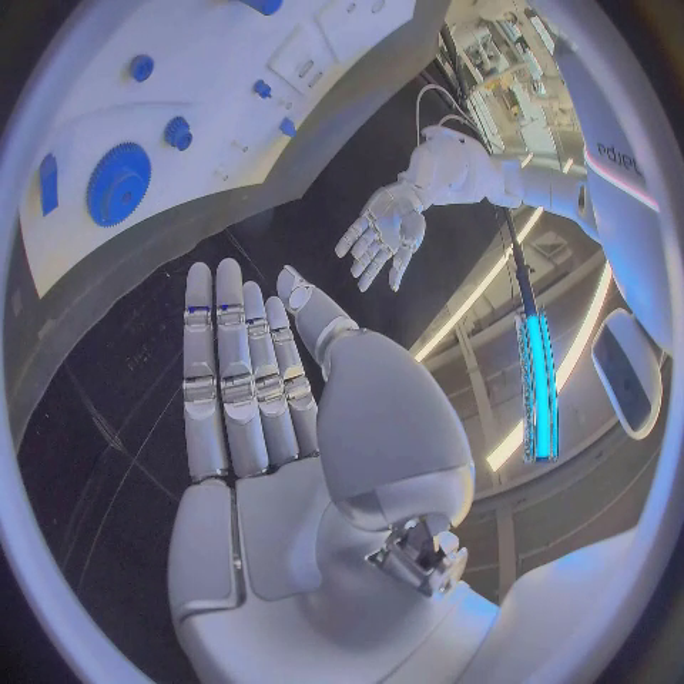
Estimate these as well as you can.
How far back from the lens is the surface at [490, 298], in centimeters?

269.5 cm.

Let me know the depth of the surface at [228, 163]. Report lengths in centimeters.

19.9 cm.

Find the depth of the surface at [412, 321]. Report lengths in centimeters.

122.7 cm.

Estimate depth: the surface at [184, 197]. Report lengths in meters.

0.170 m.

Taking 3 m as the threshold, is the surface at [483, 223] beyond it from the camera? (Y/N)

N.

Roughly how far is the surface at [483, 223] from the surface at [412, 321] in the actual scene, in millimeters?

865 mm.

